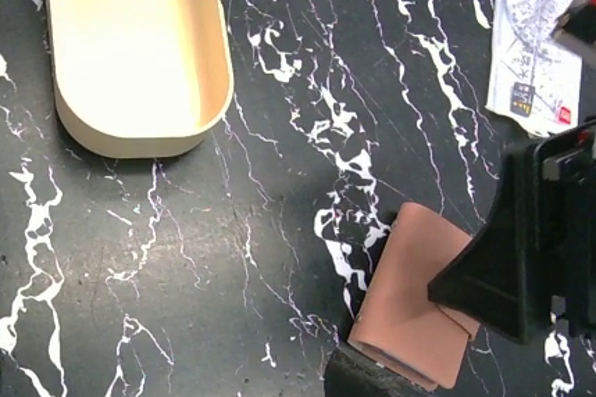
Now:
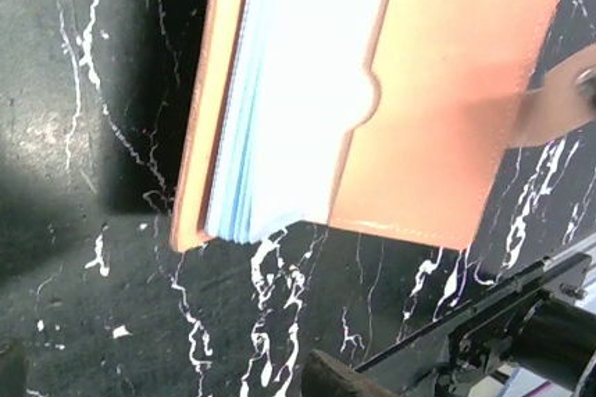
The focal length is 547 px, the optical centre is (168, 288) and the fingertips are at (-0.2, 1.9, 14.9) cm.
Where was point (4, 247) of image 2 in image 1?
[216, 345]
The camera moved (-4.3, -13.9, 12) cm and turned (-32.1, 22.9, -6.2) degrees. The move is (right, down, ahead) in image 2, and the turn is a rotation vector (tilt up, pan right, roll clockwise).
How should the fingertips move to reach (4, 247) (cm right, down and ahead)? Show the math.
Same point in image 1: (216, 345)
Lens distortion: small
Corrected for the turn = (216, 345) rotated by (32.1, -22.9, 6.2) degrees = (-10, 2)
Parallax in y = 2 − 247 = -245 px
Pixels from centre = 2 − 288 = -286 px
Depth = (focal length × move down − pixels from centre × move ahead) ÷ parallax = (547 × (-13.9) − (-286) × 12) ÷ (-245) = (-7603.3 − (-3432)) ÷ (-245) = -4171.3 ÷ (-245) = 17.0 cm
Right of the camera = (x − centre x) × depth ÷ focal length = (4 − 168) × 17.0 ÷ 547 = -5.1 cm
Down from the camera = (y − centre y) × depth ÷ focal length = (247 − 288) × 17.0 ÷ 547 = -1.3 cm
From the fingertips = (right, down, depth) − fingertips = (-5.1, -1.3, 17.0) − (-0.2, 1.9, 14.9) = (-4.9, -3.2, 2.1) cm
If I closed now, would that point be between the fingertips? no
